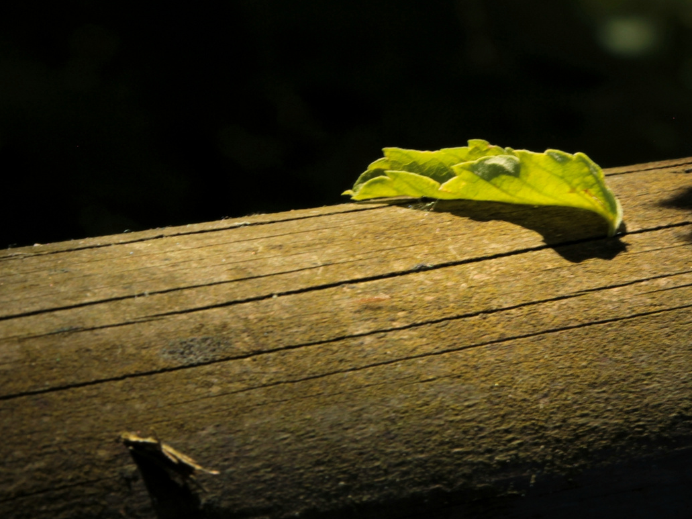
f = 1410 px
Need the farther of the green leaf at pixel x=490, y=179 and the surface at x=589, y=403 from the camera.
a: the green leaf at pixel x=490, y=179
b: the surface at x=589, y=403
a

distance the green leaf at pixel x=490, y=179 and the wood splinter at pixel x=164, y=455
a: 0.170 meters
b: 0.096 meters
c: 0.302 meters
b

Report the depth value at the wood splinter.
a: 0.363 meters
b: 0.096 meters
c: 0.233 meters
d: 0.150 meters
c

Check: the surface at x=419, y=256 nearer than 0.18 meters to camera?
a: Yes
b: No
b

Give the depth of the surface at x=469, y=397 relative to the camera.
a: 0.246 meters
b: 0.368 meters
a

